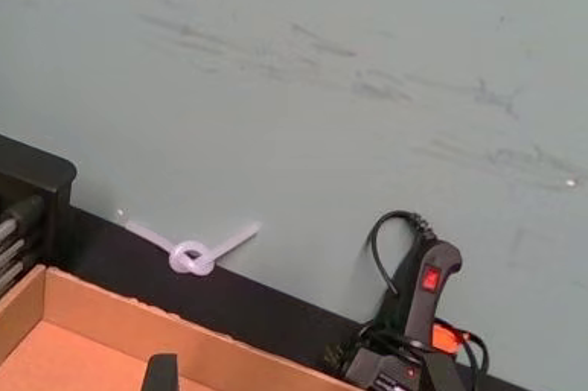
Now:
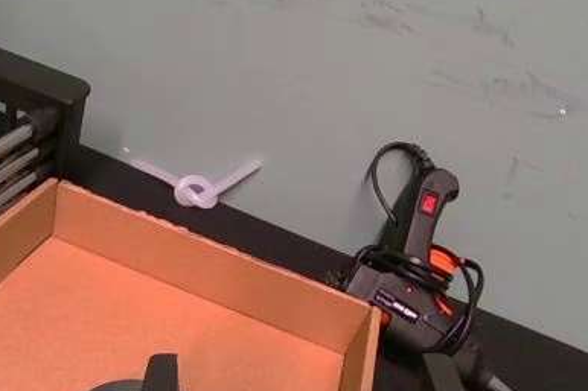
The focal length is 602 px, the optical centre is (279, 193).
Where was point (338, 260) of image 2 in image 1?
[338, 329]
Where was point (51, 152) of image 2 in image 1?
[37, 239]
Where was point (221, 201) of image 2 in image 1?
[218, 265]
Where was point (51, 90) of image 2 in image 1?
[36, 178]
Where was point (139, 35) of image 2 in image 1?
[129, 102]
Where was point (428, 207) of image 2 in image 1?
[430, 284]
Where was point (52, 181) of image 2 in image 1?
[40, 269]
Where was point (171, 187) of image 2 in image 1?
[166, 254]
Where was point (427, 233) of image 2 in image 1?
[429, 310]
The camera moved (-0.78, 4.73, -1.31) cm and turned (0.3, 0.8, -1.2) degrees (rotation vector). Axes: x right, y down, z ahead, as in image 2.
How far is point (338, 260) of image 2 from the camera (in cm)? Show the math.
Same point in image 1: (338, 329)
Lens distortion: small
With the camera's turn undone = (338, 329) rotated by (-0.3, -0.8, 1.2) degrees = (327, 333)
Disparity in y = 333 - 260 = 73 px
Pixels from centre = 333 - 193 = 140 px
Depth = (focal length * move down - pixels from centre * move ahead) / disparity = (602 * 4.73 - 140 * (-1.31)) / 73 = (2847.46 - (-183.4)) / 73 = 3030.86 / 73 = 41.5 cm
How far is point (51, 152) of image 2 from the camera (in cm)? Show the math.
Same point in image 1: (37, 239)
Lens distortion: small
With the camera's turn undone = (37, 239) rotated by (-0.3, -0.8, 1.2) degrees = (26, 237)
Disparity in y = 237 - 152 = 85 px
Pixels from centre = 237 - 193 = 44 px
Depth = (focal length * move down - pixels from centre * move ahead) / disparity = (602 * 4.73 - 44 * (-1.31)) / 85 = (2847.46 - (-57.64)) / 85 = 2905.1 / 85 = 34.2 cm
